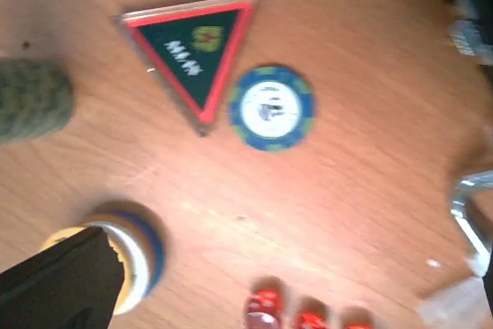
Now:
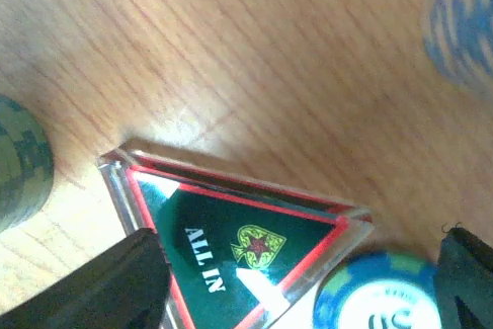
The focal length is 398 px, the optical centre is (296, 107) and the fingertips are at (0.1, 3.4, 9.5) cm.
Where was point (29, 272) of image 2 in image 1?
[79, 157]
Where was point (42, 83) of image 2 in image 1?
[56, 43]
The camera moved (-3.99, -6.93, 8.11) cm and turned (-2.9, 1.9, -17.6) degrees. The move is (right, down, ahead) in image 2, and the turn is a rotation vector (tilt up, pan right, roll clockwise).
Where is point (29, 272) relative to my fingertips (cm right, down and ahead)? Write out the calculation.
Same point in image 1: (79, 157)
Lens distortion: small
With the camera's turn undone = (79, 157) rotated by (2.9, -1.9, 17.6) degrees = (60, 67)
Disparity in y = 67 - 272 = -205 px
Pixels from centre = 67 - 107 = -40 px
Depth = (focal length * move down - pixels from centre * move ahead) / disparity = (398 * (-6.93) - (-40) * 8.11) / (-205) = (-2758.14 - (-324.4)) / (-205) = -2433.74 / (-205) = 11.9 cm
Right of the camera = (x - centre x) * depth / focal length = (29 - 296) * 11.9 / 398 = -8.0 cm
Down from the camera = (y - centre y) * depth / focal length = (272 - 107) * 11.9 / 398 = 4.9 cm
From the fingertips = (right, down, depth) - fingertips = (-8.0, 4.9, 11.9) - (0.1, 3.4, 9.5) = (-8.1, 1.5, 2.4) cm
Between the fingers? no
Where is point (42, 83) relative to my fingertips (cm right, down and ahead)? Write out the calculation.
Same point in image 1: (56, 43)
Lens distortion: small
With the camera's turn undone = (56, 43) rotated by (2.9, -1.9, 17.6) degrees = (69, -53)
Disparity in y = -53 - 83 = -136 px
Pixels from centre = -53 - 107 = -160 px
Depth = (focal length * move down - pixels from centre * move ahead) / disparity = (398 * (-6.93) - (-160) * 8.11) / (-136) = (-2758.14 - (-1297.6)) / (-136) = -1460.54 / (-136) = 10.7 cm
Right of the camera = (x - centre x) * depth / focal length = (42 - 296) * 10.7 / 398 = -6.8 cm
Down from the camera = (y - centre y) * depth / focal length = (83 - 107) * 10.7 / 398 = -0.6 cm
From the fingertips = (right, down, depth) - fingertips = (-6.8, -0.6, 10.7) - (0.1, 3.4, 9.5) = (-6.9, -4.0, 1.2) cm
Between the fingers? no
